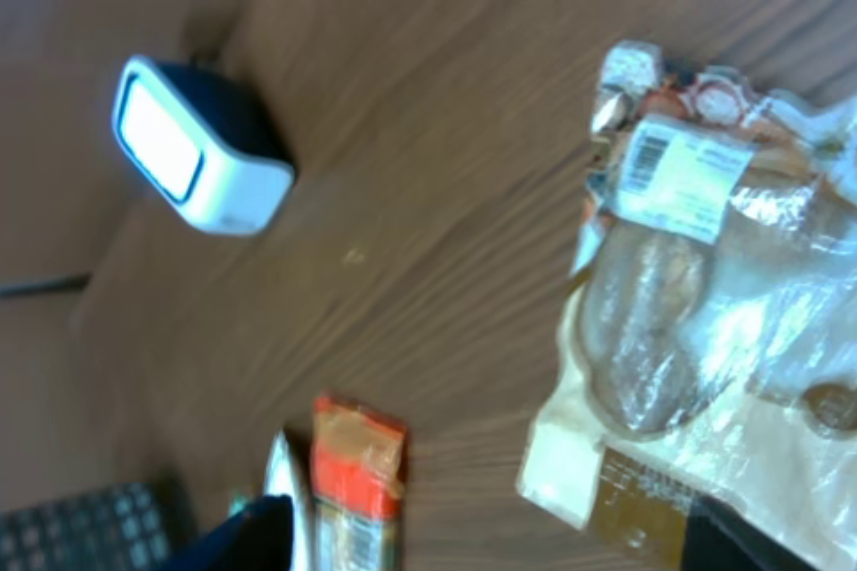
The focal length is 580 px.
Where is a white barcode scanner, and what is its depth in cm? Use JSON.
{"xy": [194, 132], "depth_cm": 42.1}
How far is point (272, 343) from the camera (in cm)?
53.6
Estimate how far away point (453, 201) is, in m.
0.352
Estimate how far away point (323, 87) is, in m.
0.421
